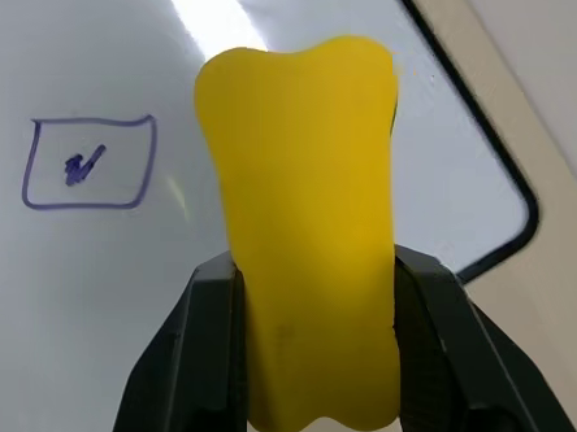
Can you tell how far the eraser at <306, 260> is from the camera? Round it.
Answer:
8 cm.
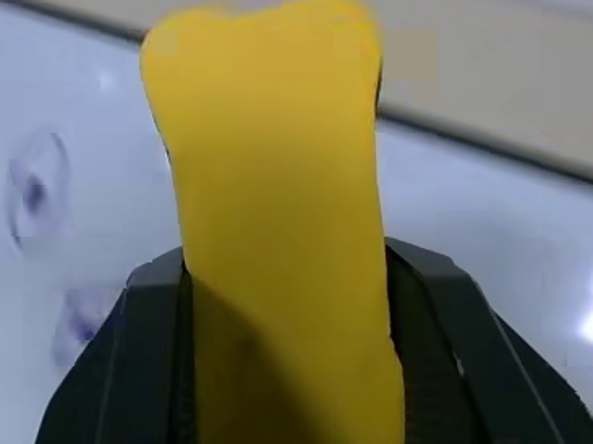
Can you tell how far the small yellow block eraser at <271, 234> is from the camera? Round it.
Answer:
8 cm.
